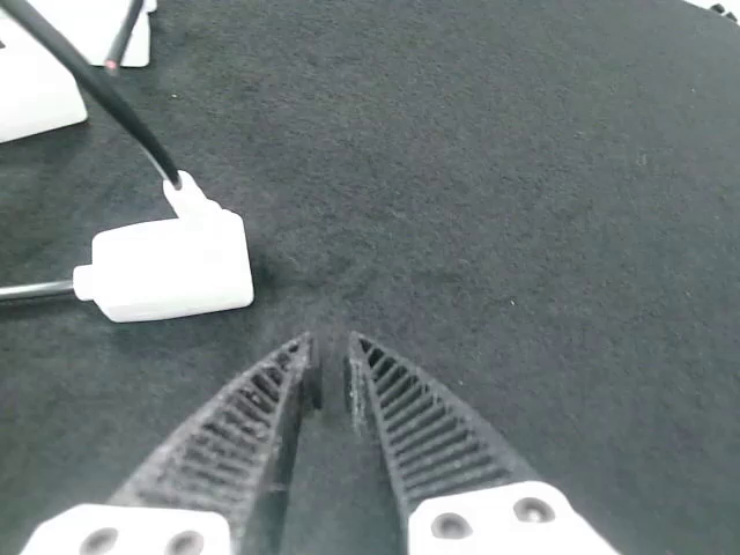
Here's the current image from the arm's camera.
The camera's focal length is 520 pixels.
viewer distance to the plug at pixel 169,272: 0.166m
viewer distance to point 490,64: 0.273m
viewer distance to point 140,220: 0.196m
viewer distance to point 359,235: 0.210m
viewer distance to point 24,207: 0.190m
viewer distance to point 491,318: 0.204m
